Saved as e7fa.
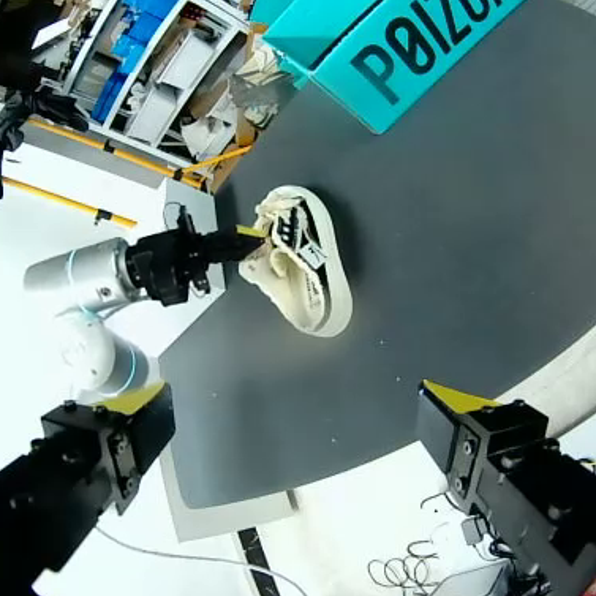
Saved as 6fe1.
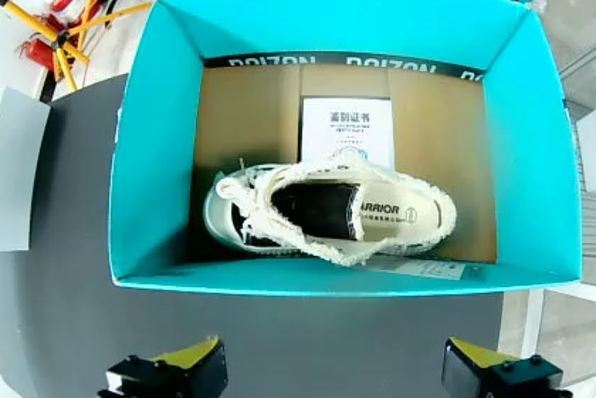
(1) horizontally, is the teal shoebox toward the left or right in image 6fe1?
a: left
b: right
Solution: a
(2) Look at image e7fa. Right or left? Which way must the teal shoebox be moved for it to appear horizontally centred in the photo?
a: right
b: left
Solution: b
